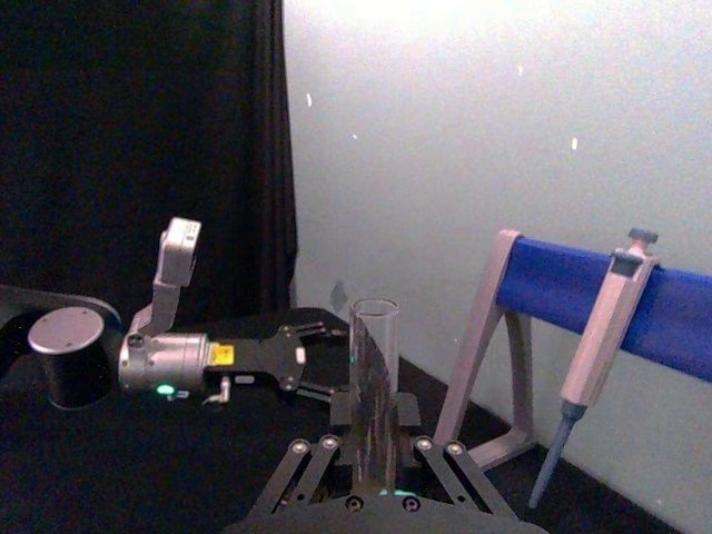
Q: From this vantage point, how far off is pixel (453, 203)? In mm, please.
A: Roughly 629 millimeters from the viewpoint.
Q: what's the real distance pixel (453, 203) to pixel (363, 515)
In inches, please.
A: Around 22.4 inches.
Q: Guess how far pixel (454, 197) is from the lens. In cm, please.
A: 62.5 centimeters, roughly.
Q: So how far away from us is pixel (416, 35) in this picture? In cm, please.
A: 64.8 centimeters.
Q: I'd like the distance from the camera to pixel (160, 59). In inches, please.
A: About 34.6 inches from the camera.
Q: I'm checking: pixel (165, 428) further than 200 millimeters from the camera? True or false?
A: True
